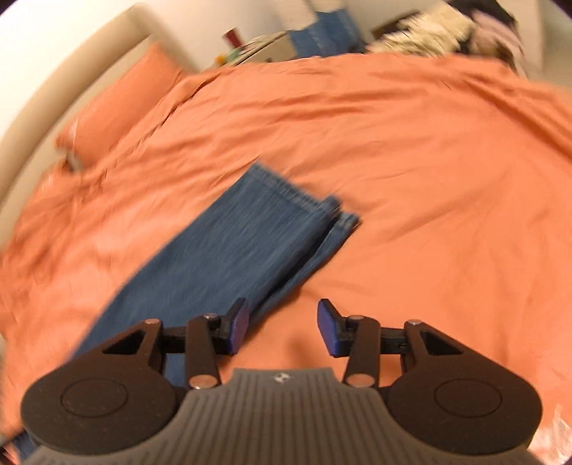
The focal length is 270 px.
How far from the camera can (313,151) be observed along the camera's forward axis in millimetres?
291

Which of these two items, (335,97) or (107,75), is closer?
(335,97)

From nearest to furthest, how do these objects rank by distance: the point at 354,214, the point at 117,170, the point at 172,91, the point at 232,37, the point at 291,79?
the point at 354,214
the point at 291,79
the point at 117,170
the point at 172,91
the point at 232,37

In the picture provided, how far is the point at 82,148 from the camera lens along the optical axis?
2.733ft

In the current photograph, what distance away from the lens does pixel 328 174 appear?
26.1 cm

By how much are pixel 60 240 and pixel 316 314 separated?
2.805ft

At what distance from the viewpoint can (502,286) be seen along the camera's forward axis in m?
0.129

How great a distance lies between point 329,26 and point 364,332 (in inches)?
68.71

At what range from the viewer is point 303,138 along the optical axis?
31.1cm

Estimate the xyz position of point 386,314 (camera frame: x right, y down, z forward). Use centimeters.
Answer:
(6.8, 4.9, 16.4)

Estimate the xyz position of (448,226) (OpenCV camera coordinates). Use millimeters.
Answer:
(123, -11, 174)

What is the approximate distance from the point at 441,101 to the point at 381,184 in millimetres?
143

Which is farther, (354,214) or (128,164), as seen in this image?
(128,164)

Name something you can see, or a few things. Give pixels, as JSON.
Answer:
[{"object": "pants", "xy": [235, 250]}]

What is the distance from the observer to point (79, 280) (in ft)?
1.381

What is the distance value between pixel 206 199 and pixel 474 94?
36.4cm

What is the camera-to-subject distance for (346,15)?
120.8 cm

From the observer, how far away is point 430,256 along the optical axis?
0.171 m
